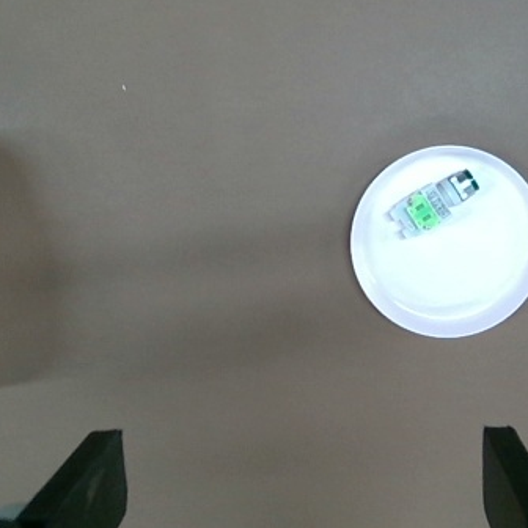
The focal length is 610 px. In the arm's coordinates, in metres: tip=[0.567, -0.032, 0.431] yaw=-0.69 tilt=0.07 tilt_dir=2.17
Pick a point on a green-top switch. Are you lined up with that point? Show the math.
Green-top switch: at (432, 203)
Spot straight below the gripper: (357, 237)
Error right in the image ≈ 0.070 m
Error up in the image ≈ 0.033 m
Image right, in the arm's axes = (cos(yaw), sin(yaw)) = (cos(-0.69), sin(-0.69)) = (0.771, -0.637)
Image up, in the arm's axes = (-sin(yaw), cos(yaw)) = (0.637, 0.771)
Move = error right × image right + error up × image up = 0.070 × (0.771, -0.637) + 0.033 × (0.637, 0.771) = (0.075, -0.019) m
New position = tip + move = (0.567, -0.032) + (0.075, -0.019) = (0.642, -0.051) m
Length of the move = √(0.075² + (-0.019)²) = 0.077 m
Lined up (within 0.02 m)? 0.077 ≥ 0.02, so no
